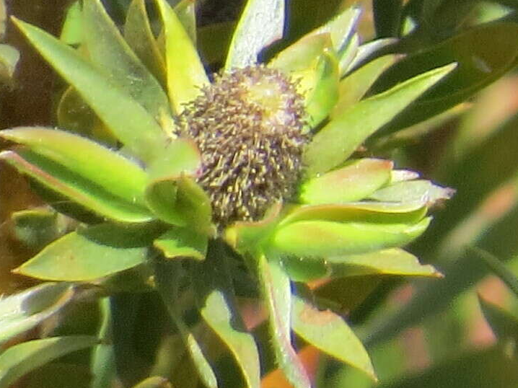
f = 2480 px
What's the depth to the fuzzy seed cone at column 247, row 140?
0.241 m

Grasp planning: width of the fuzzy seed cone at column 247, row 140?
0.012 m

